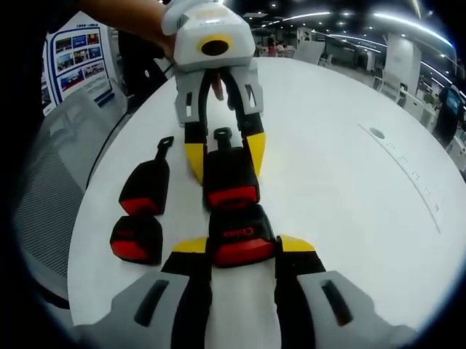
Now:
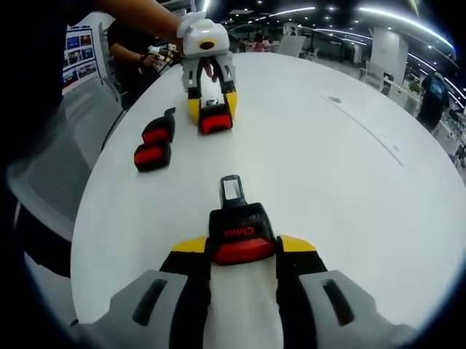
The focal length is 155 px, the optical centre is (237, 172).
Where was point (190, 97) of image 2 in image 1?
[188, 140]
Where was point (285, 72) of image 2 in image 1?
[311, 85]
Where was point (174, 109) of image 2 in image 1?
[172, 140]
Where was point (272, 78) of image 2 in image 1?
[300, 94]
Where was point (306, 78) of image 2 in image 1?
[337, 94]
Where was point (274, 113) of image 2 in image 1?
[315, 161]
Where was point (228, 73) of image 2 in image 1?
[250, 98]
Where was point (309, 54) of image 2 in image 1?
[323, 60]
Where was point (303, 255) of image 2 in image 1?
on the gripper
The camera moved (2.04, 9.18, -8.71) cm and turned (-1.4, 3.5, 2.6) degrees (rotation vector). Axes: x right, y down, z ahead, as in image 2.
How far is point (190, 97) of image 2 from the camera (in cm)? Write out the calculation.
Same point in image 1: (188, 140)
Lens distortion: too large to triangulate
Depth by eye ≈ 23.4 cm
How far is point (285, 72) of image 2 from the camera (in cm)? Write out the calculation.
Same point in image 1: (311, 85)
Lens distortion: too large to triangulate
Depth by eye ≈ 52.9 cm
